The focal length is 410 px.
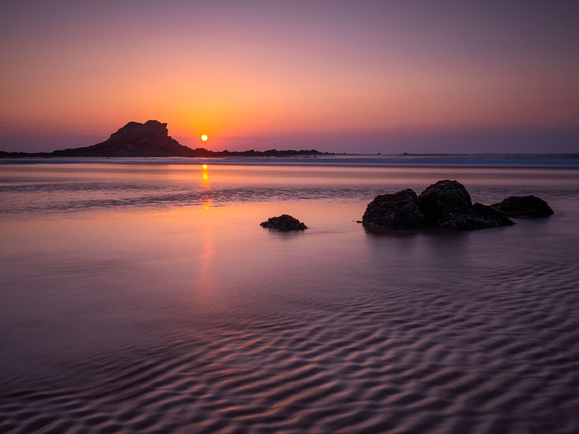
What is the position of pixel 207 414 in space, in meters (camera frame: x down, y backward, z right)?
(1.53, -3.19, -0.64)

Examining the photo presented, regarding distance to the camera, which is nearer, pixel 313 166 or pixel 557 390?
pixel 557 390

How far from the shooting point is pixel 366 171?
5051cm

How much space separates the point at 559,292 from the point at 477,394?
3.53m

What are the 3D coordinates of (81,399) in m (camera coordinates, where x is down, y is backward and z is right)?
(1.51, -3.41, -1.72)

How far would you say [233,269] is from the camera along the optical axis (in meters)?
7.64

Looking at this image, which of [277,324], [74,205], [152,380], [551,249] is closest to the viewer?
[152,380]

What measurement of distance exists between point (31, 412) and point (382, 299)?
4.22 m

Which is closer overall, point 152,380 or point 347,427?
point 347,427

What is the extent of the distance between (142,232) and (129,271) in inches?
166

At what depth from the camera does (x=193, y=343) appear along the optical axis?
4439mm

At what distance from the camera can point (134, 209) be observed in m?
16.2

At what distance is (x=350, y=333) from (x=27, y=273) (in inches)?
231

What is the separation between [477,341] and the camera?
4356 millimetres

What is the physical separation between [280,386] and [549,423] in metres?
2.07

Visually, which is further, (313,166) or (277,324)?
(313,166)

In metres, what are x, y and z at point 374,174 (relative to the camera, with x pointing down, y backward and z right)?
(-4.54, -43.98, 9.14)

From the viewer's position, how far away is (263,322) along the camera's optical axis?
5.02m

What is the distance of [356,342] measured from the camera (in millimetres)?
4409

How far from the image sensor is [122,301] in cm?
582

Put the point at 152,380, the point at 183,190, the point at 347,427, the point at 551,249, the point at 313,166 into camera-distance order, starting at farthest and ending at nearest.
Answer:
the point at 313,166 → the point at 183,190 → the point at 551,249 → the point at 152,380 → the point at 347,427

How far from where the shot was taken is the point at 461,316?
5070 mm

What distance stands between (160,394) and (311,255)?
5.47 metres
